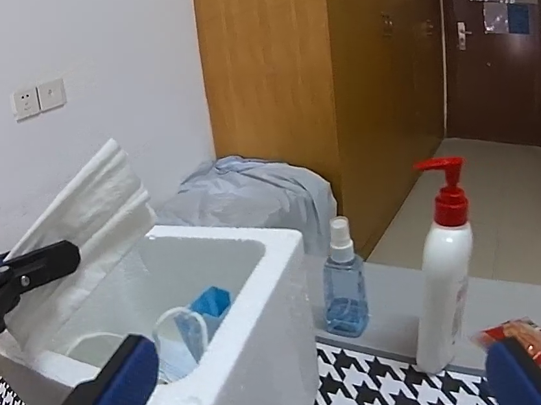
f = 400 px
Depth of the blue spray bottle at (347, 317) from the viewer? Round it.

16 inches.

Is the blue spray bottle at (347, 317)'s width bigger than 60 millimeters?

No.

